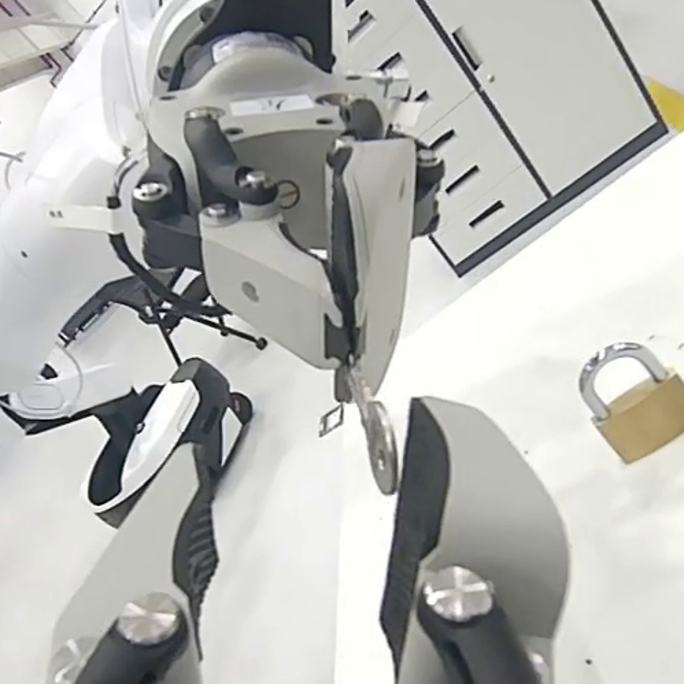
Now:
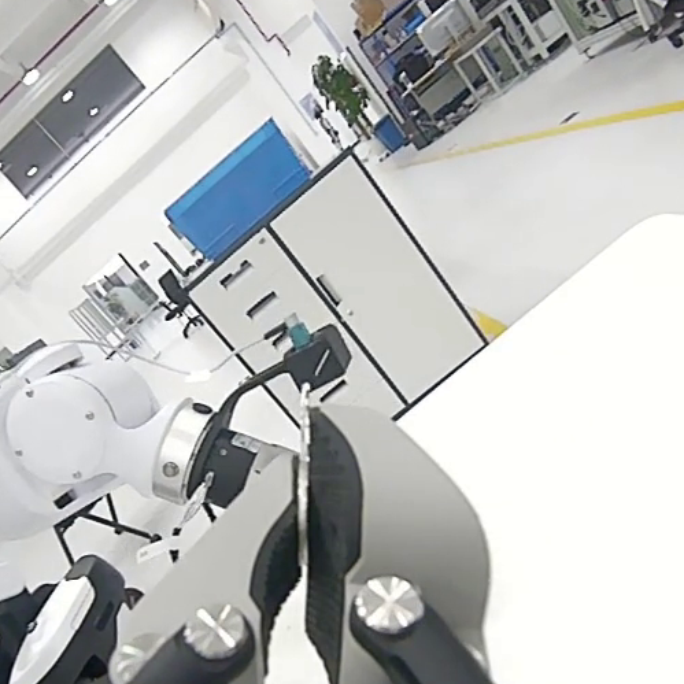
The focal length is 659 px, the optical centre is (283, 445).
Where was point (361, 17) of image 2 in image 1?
out of view
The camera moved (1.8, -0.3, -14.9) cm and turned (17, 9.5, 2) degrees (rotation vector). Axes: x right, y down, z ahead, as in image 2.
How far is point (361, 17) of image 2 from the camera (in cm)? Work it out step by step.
Same point in image 1: out of view, so can't triangulate
Estimated depth ≈ 513.0 cm
